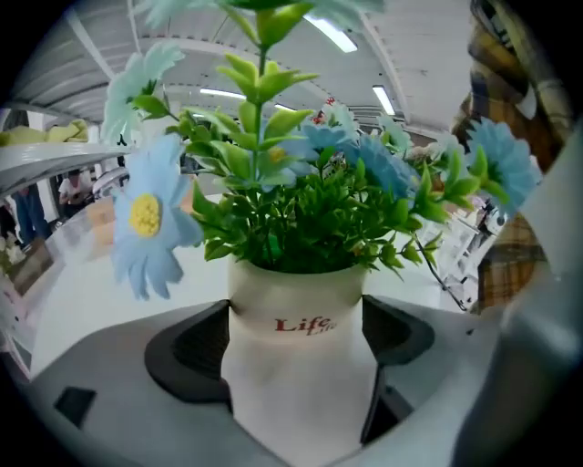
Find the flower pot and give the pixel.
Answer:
[297, 301]

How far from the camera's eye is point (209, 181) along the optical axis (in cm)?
91.9

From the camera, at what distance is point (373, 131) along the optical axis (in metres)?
3.155
